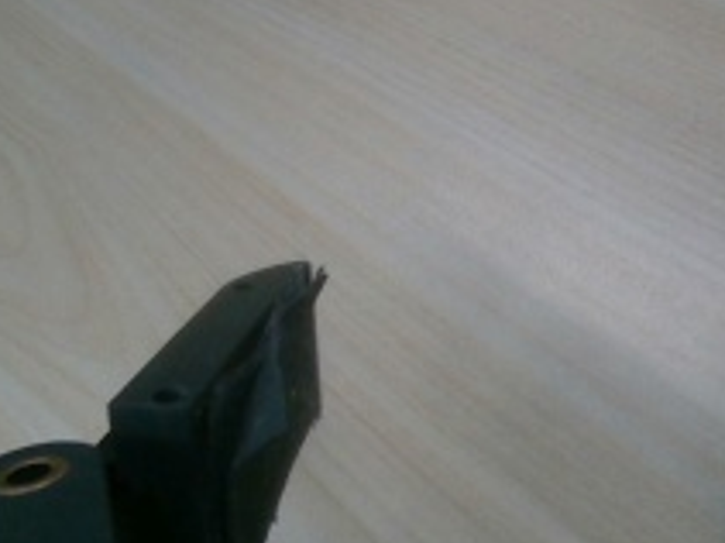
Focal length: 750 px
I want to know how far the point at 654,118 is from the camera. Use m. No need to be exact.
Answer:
0.14 m
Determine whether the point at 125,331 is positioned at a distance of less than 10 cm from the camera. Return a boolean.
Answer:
False
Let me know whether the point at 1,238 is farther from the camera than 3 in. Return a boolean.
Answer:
True
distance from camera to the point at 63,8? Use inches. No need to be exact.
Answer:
9 in
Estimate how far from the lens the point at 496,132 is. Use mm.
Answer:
150 mm
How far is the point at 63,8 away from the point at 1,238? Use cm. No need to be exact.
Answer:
7 cm
